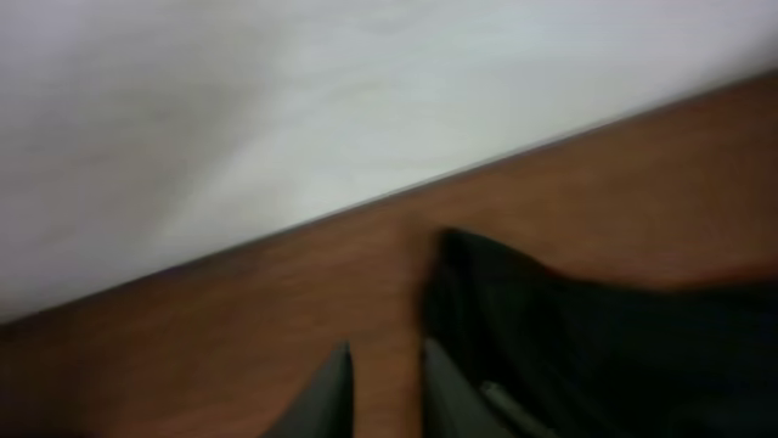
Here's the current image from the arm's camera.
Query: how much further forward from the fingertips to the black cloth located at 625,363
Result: 66 mm
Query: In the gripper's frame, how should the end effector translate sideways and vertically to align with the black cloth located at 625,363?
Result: 112 mm to the right / 71 mm down
